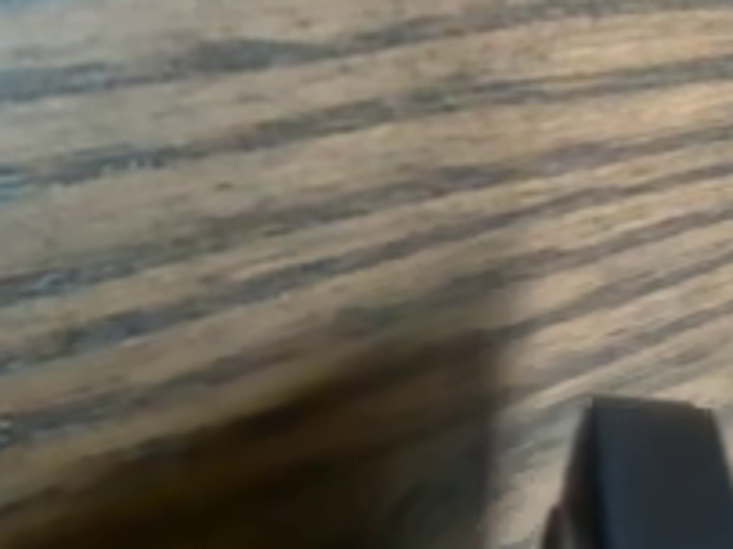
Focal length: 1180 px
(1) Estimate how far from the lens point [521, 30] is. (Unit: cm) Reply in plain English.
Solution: About 7.3 centimeters.
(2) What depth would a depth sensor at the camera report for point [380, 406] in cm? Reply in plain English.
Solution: Around 7.8 centimeters.
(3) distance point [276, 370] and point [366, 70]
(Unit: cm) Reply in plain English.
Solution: Around 1.8 centimeters.
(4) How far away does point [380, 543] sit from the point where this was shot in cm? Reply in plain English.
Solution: Looks like 8.4 centimeters.
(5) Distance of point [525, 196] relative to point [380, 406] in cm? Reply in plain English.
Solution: About 1.7 centimeters, straight-line.
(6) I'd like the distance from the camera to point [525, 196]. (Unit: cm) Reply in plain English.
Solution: Roughly 7.9 centimeters.
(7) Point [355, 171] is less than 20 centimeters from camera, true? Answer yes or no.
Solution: Yes
